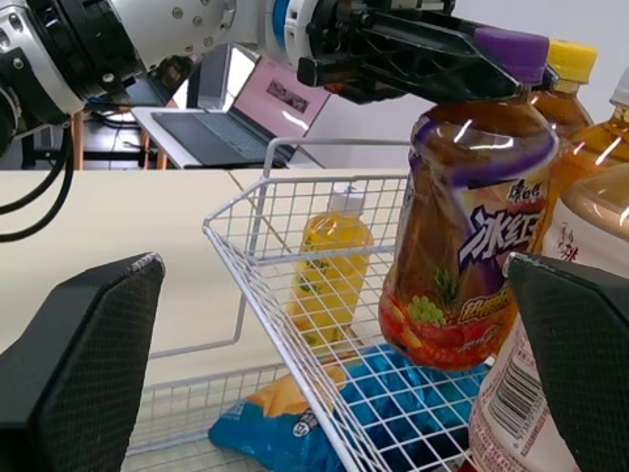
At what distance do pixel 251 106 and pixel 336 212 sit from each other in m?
0.935

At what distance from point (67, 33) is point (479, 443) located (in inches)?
10.50

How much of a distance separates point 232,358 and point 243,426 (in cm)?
11.2

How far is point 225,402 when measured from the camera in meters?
0.395

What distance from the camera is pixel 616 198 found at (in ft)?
0.519

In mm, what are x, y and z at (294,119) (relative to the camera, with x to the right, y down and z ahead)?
(-46, -269, 1178)

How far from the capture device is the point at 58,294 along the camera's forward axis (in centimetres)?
7.3

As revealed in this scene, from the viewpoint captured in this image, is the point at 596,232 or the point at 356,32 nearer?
the point at 596,232

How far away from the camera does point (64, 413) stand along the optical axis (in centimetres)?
6.1

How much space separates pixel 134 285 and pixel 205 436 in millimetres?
312

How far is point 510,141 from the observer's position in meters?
0.193

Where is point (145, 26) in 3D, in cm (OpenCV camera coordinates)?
(-8.9, -11.0, 26.3)

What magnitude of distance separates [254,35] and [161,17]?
50 millimetres

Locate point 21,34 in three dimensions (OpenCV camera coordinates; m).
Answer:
(-0.143, -0.098, 0.240)

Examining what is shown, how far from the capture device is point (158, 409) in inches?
14.80

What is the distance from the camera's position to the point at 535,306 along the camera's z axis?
0.314ft

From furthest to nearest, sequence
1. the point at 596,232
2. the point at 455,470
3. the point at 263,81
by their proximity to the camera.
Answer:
the point at 263,81 → the point at 455,470 → the point at 596,232

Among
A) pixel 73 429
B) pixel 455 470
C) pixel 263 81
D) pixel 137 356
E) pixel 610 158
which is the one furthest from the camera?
pixel 263 81

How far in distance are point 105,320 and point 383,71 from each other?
18.0 centimetres

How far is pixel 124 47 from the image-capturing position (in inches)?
10.35

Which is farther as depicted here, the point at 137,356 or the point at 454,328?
the point at 454,328

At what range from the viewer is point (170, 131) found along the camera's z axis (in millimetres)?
1177

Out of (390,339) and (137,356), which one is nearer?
(137,356)
